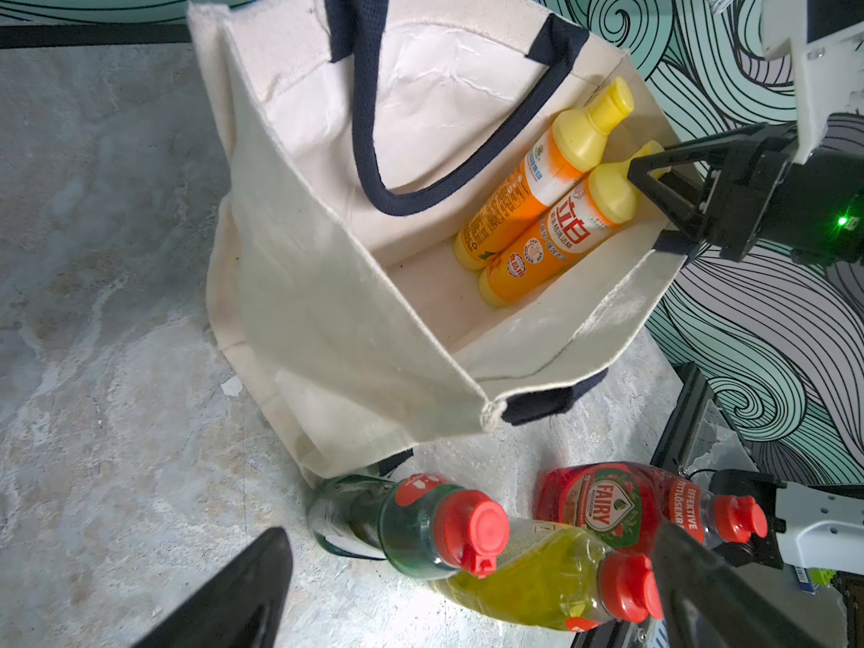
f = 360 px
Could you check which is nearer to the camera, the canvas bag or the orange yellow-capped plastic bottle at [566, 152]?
canvas bag
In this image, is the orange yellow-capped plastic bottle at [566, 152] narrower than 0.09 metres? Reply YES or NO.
YES
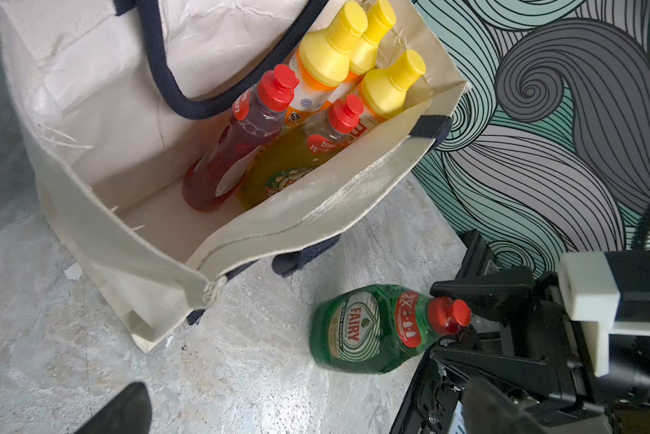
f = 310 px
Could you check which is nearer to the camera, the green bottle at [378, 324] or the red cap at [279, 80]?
red cap
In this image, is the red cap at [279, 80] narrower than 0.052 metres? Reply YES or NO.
YES
